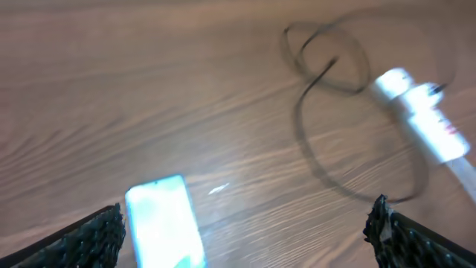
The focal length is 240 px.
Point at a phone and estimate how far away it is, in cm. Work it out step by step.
Position in the image: (162, 222)
Edges: (131, 234), (195, 220)
Size in pixels = sqrt((195 - 131)^2 + (234 - 220)^2) = 66 px
Real size ≈ 8.0 cm
Distance = focal length * real size / size in pixels = 240 * 8.0 / 66 = 29.1 cm
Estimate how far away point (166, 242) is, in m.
0.30
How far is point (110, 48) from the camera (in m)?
0.42
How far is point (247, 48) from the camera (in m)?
0.49
